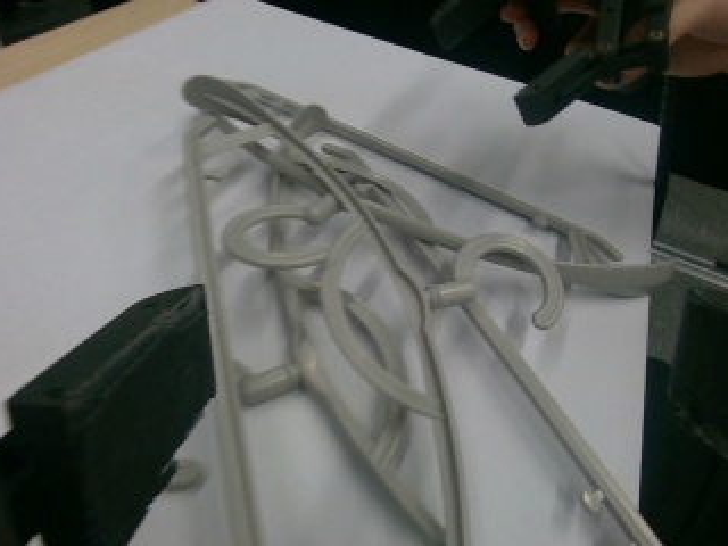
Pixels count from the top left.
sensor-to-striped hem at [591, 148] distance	not found
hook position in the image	[551, 283]
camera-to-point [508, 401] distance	253 millimeters
